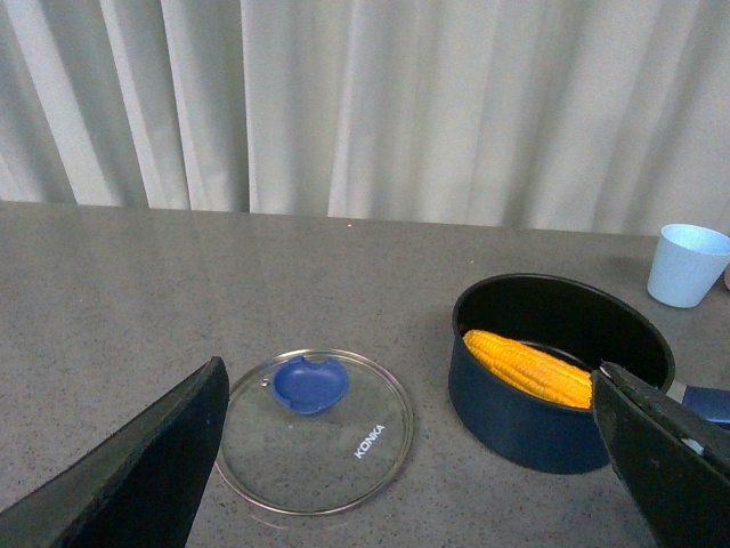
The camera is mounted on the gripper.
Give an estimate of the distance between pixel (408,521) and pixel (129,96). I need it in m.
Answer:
It comes to 0.633 m.
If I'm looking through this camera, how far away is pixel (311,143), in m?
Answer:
The depth is 0.685 m.
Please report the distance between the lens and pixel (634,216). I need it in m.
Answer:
Looks like 0.728 m.
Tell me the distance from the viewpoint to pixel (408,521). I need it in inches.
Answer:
Somewhere near 12.4 in.
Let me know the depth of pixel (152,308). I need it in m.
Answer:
That's 0.524 m.
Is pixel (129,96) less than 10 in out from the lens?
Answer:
No.
